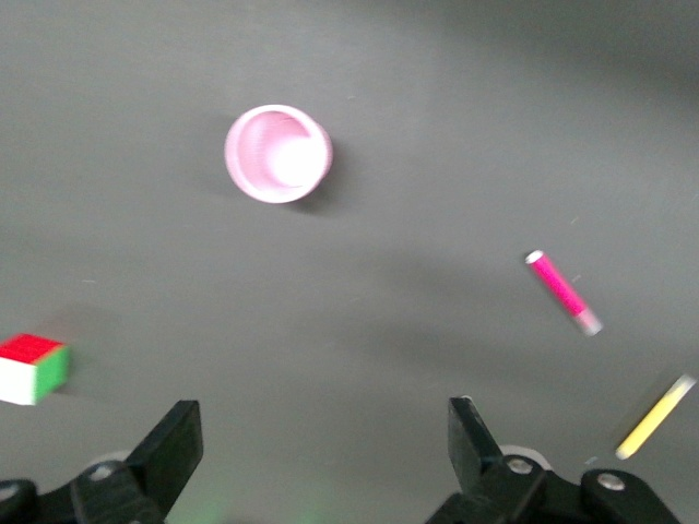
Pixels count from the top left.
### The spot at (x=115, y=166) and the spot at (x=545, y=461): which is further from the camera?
the spot at (x=545, y=461)

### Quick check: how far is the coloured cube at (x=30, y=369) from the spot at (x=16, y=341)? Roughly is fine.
approximately 0.06 meters

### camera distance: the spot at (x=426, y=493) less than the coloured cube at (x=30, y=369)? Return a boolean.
false

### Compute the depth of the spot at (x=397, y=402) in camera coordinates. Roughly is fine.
approximately 0.57 meters

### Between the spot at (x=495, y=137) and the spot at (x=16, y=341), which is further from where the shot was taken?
the spot at (x=16, y=341)

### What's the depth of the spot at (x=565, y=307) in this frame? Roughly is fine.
approximately 0.52 meters

